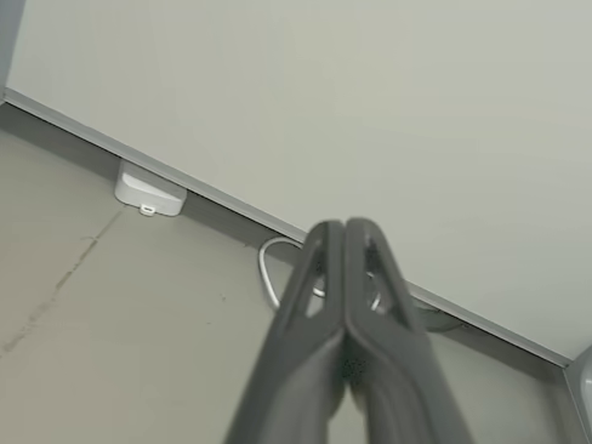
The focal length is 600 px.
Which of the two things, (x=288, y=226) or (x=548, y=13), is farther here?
(x=288, y=226)

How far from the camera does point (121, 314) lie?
2.360 ft

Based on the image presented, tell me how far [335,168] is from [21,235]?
15.31 inches

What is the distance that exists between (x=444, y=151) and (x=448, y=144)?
10 millimetres

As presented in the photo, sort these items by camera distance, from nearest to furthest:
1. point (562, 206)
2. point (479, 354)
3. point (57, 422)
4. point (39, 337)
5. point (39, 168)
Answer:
point (57, 422)
point (39, 337)
point (562, 206)
point (39, 168)
point (479, 354)

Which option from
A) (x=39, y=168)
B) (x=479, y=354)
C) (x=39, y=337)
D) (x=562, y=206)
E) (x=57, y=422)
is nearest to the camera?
(x=57, y=422)

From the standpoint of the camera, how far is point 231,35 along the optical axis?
705 millimetres

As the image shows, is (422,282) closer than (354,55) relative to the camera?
No

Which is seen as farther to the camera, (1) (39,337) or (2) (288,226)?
(2) (288,226)

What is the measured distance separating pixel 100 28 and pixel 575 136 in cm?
59.6

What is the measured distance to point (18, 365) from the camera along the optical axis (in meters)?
0.623

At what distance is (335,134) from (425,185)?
13.9cm

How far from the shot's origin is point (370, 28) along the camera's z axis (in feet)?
2.200

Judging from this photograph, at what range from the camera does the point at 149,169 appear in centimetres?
83.1

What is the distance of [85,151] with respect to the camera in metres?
0.897

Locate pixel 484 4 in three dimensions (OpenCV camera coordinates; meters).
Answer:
(0.210, -0.244, 0.633)

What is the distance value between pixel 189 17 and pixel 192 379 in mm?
418

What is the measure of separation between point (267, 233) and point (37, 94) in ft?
1.227

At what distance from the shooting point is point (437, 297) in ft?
2.894

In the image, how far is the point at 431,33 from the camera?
0.661 meters

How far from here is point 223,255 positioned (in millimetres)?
866

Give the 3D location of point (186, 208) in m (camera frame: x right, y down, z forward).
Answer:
(-0.160, -0.022, 0.905)

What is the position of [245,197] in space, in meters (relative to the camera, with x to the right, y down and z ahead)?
(-0.067, -0.036, 0.837)
